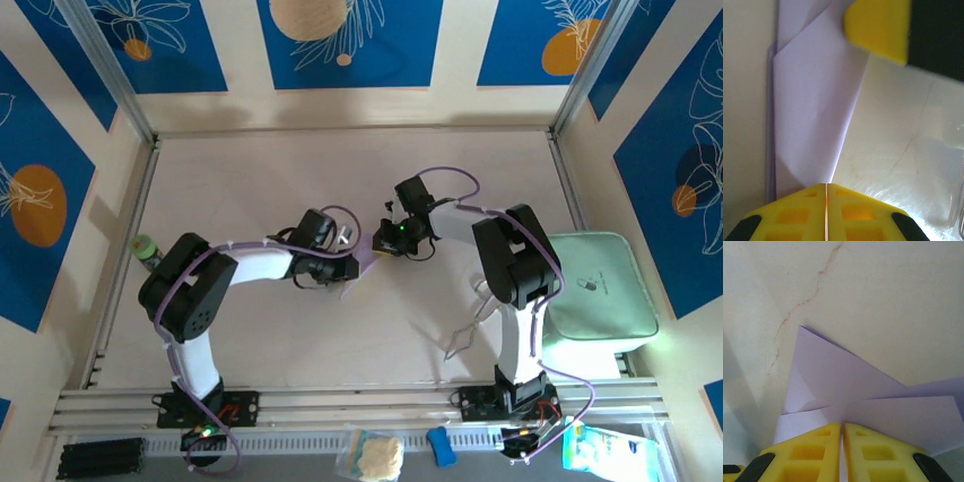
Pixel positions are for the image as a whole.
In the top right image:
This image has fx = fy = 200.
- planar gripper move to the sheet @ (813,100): Left by 0.6 cm and up by 3.9 cm
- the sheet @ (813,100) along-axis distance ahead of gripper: 2.2 cm
